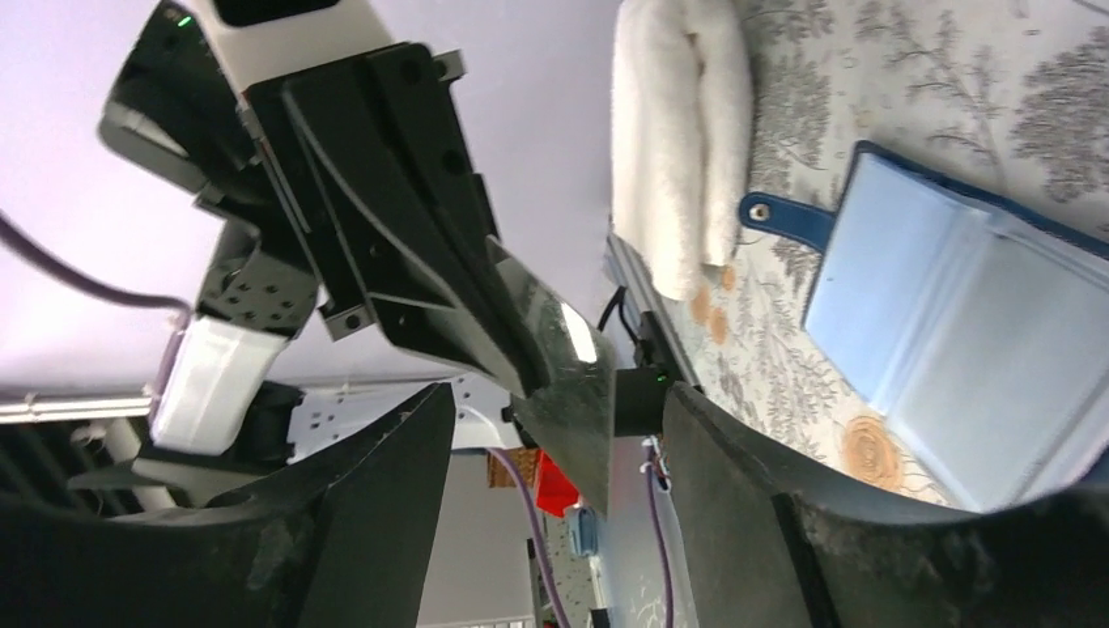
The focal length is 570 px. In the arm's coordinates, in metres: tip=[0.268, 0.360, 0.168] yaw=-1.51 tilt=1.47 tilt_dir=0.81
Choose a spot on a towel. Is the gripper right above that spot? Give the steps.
Towel: pixel (683, 105)
Where the gripper would land: (1060, 372)
Offset right in the image: about -0.211 m
Offset up in the image: about 0.144 m
Image right, in the arm's axes = (cos(yaw), sin(yaw)) = (cos(-1.51), sin(-1.51)) = (0.061, -0.998)
Image up, in the arm's axes = (-sin(yaw), cos(yaw)) = (0.998, 0.061)
Move = offset right * image right + offset up * image up = -0.211 * (0.061, -0.998) + 0.144 * (0.998, 0.061) = (0.131, 0.219) m
Target = tip + move = (0.268, 0.360) + (0.131, 0.219) = (0.399, 0.579) m
Distance to move = sqrt(0.131^2 + 0.219^2) = 0.255 m
Lined up (within 0.02 m)? 0.255 >= 0.02, so no
